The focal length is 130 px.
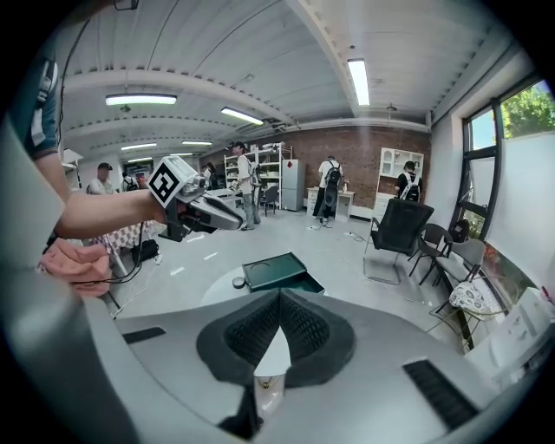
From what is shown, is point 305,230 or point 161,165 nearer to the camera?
point 161,165

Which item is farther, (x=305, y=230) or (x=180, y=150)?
(x=180, y=150)

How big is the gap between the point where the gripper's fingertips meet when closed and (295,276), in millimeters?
456

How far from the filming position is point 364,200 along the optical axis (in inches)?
132.79

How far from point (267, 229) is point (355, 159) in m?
3.10

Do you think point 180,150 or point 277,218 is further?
point 180,150

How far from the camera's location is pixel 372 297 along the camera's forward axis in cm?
115.9

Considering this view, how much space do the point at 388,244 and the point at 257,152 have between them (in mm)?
4428

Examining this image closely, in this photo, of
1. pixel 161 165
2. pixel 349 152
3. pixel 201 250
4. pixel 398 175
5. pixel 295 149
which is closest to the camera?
pixel 161 165

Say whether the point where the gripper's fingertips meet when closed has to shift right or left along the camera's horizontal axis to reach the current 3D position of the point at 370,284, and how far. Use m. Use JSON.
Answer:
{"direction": "right", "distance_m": 1.124}

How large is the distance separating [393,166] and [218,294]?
13.135 ft

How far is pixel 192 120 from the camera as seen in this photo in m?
3.10

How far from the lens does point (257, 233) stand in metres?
2.69

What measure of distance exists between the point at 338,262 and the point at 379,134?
3.53 meters

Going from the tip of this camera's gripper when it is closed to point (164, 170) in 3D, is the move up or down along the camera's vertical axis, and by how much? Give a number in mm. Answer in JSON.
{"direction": "up", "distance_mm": 146}

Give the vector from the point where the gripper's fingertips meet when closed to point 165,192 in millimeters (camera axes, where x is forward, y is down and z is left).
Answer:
(82, -107, 196)

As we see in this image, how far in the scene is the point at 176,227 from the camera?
230 millimetres

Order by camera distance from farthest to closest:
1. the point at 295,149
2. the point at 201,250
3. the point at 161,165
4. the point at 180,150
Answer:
the point at 180,150
the point at 295,149
the point at 201,250
the point at 161,165

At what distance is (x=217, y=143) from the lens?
5618 mm

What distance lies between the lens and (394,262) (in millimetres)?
1641

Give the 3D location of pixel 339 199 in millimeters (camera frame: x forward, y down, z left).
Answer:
(3357, -658, -1637)

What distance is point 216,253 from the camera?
1.99 meters

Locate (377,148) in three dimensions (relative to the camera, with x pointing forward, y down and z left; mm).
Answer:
(2751, -1992, -2629)

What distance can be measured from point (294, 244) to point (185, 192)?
2.17 metres

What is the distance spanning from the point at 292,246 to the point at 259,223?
127.7cm

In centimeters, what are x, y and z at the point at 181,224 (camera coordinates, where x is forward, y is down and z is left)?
(22.8, 0.2, 19.4)

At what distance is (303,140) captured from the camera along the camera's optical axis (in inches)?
150.48
